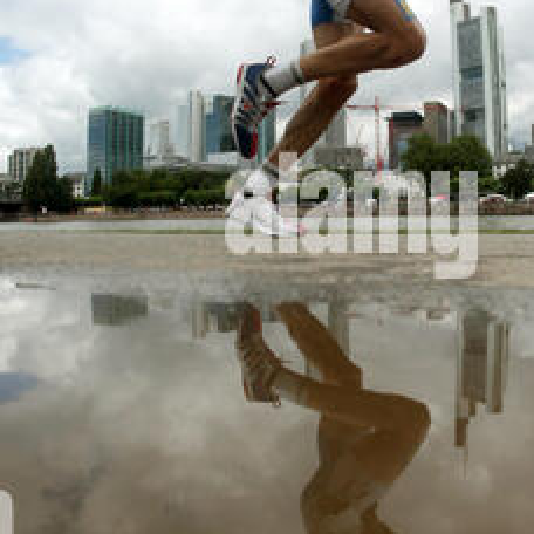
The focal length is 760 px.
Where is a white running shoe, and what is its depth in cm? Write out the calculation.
Location: (261, 216)
Edge pixels: (230, 202), (300, 235)
Size in the image = √((300 - 230)² + (235 - 202)²) = 77 px
True size ≈ 30.0 cm
Distance from the camera = focal length · true size / size in the image = 760 · 30.0 / 77 = 296.1 cm
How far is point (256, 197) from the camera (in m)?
2.898
